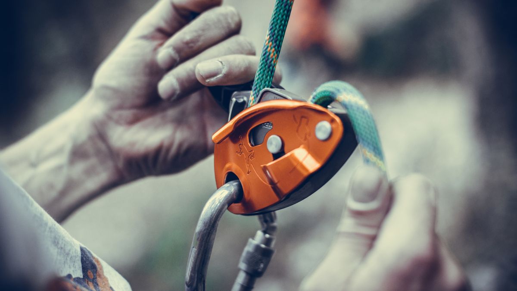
Q1. The orange anodized metal length? Reply in plain English.
A1. Estimated 0.087 m.

Q2. Camera-to-orange anodized metal range? Reply in plain English.
A2. 0.383 m or so.

Q3. Would the orange anodized metal go between two walls 0.09 m apart? Reply YES or NO.
A3. YES

